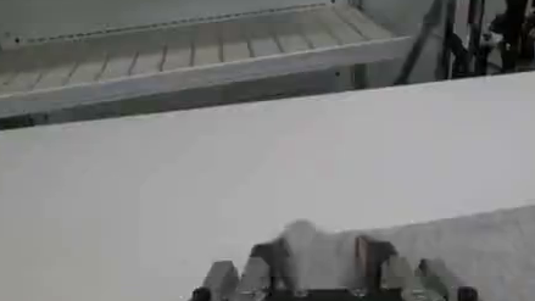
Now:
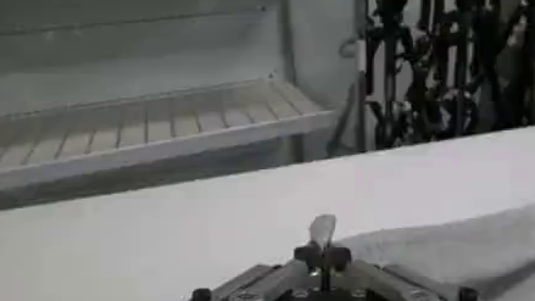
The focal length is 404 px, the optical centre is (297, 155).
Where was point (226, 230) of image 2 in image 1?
[279, 164]
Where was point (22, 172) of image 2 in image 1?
[60, 94]
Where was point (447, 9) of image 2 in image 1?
out of view
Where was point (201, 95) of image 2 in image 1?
[254, 20]
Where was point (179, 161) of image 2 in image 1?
[229, 94]
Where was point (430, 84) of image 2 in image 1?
[528, 12]
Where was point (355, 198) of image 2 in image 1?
[455, 131]
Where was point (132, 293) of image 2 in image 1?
[151, 238]
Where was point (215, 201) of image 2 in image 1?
[266, 128]
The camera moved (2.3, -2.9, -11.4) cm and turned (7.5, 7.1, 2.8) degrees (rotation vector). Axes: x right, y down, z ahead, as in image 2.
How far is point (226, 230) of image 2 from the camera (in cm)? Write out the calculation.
Same point in image 1: (279, 164)
Lens distortion: small
With the camera's turn undone = (279, 164) rotated by (-7.5, -7.1, -2.8) degrees = (230, 220)
Shift in y = 220 - 230 = -10 px
Pixels from centre = 220 - 155 = 65 px
Depth = (focal length * move down - pixels from centre * move ahead) / shift = (404 * (-2.9) - 65 * (-11.4)) / (-10) = (-1171.6 - (-741)) / (-10) = -430.6 / (-10) = 43.1 cm
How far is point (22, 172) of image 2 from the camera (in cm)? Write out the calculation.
Same point in image 1: (60, 94)
Lens distortion: small
With the camera's turn undone = (60, 94) rotated by (-7.5, -7.1, -2.8) degrees = (-12, 158)
Shift in x = -12 - 22 = -34 px
Pixels from centre = -12 - 297 = -309 px
Depth = (focal length * move right - pixels from centre * move ahead) / shift = (404 * 2.3 - (-309) * (-11.4)) / (-34) = (929.2 - 3522.6) / (-34) = -2593.4 / (-34) = 76.3 cm
